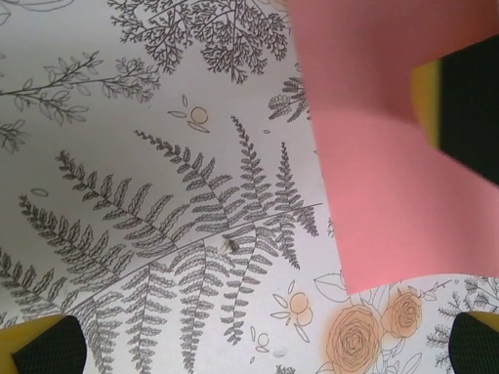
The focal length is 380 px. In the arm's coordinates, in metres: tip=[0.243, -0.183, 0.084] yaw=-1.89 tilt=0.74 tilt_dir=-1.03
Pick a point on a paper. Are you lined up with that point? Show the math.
Paper: pixel (403, 182)
Spot straight below the gripper: (177, 290)
Offset right in the picture ≈ 0.109 m
Offset up in the picture ≈ 0.047 m
Picture right, in the arm's axes = (cos(yaw), sin(yaw)) = (cos(-1.89), sin(-1.89)) = (-0.314, -0.949)
Picture up, in the arm's axes = (-sin(yaw), cos(yaw)) = (0.949, -0.314)
Move = offset right × picture right + offset up × picture up = 0.109 × (-0.314, -0.949) + 0.047 × (0.949, -0.314) = (0.010, -0.118) m
New position = tip + move = (0.243, -0.183) + (0.010, -0.118) = (0.253, -0.301) m
Distance to move = √(0.010² + (-0.118)²) = 0.118 m
Lined up (within 0.02 m)? 0.118 ≥ 0.02, so no
